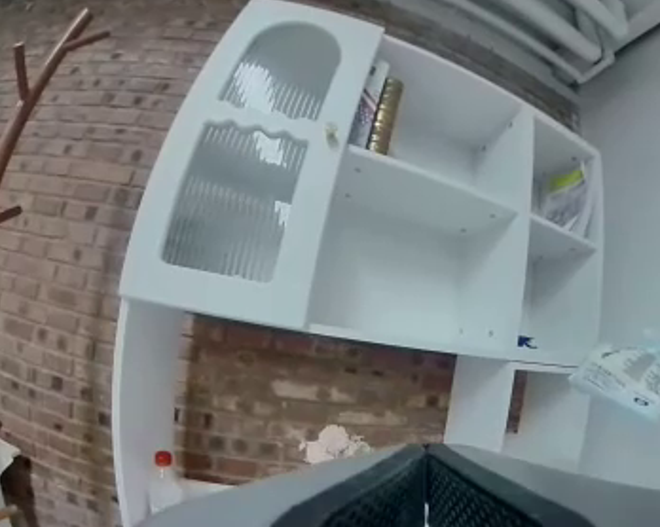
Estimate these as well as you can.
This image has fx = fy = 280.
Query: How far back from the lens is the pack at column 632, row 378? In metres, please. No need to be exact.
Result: 0.19 metres
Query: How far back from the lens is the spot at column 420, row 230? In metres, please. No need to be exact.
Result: 0.75 metres
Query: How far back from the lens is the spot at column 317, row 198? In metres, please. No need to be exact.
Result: 0.47 metres
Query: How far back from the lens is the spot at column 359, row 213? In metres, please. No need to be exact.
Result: 0.74 metres
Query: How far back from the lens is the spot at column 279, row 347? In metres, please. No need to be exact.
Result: 0.74 metres
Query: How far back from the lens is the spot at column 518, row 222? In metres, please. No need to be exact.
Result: 0.53 metres
